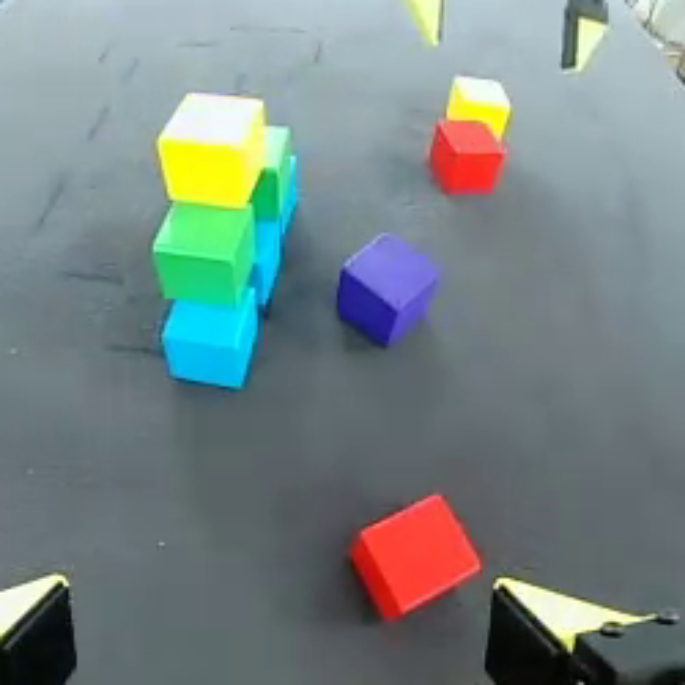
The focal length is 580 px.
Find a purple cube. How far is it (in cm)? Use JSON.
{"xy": [390, 280], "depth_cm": 22.7}
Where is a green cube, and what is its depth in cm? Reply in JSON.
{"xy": [201, 242], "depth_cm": 19.9}
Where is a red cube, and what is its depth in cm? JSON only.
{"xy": [412, 557], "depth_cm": 17.3}
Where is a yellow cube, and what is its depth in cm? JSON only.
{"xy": [212, 138], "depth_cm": 18.3}
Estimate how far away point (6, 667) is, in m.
0.073
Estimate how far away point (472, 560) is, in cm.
17.2
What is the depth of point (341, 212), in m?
0.288
